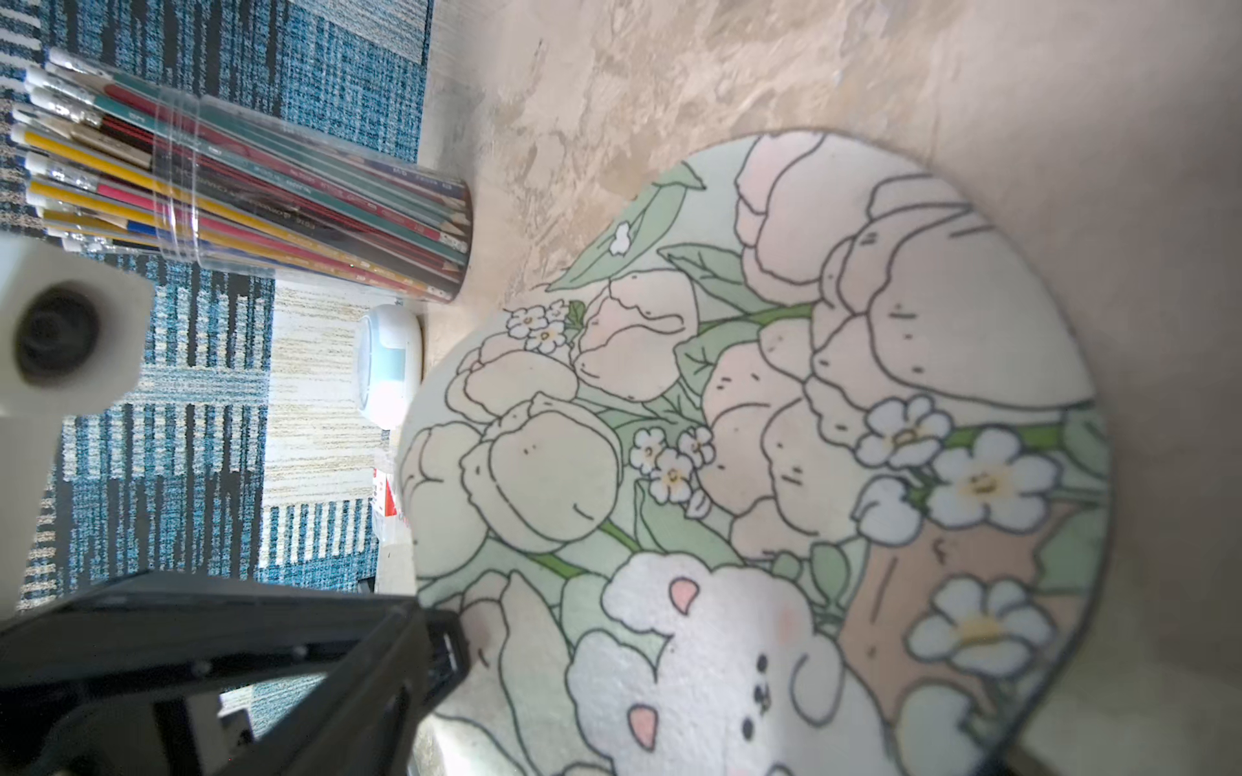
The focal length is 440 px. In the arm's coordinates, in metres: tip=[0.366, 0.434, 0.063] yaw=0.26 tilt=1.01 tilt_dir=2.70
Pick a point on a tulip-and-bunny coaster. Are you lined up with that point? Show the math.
Tulip-and-bunny coaster: at (752, 480)
Where the gripper would land if lowered vertically: (616, 633)
Offset right in the image: about 0.019 m
Offset up in the image: about 0.031 m
Image right, in the arm's axes = (cos(yaw), sin(yaw)) = (cos(0.26), sin(0.26)) = (0.966, 0.257)
Image up, in the arm's axes = (-sin(yaw), cos(yaw)) = (-0.257, 0.966)
Move = offset right * image right + offset up * image up = 0.019 * (0.966, 0.257) + 0.031 * (-0.257, 0.966) = (0.010, 0.035) m
New position = tip + move = (0.366, 0.434) + (0.010, 0.035) = (0.376, 0.469) m
Length of the move = sqrt(0.010^2 + 0.035^2) = 0.036 m
Lined up (within 0.02 m)? 0.036 >= 0.02, so no
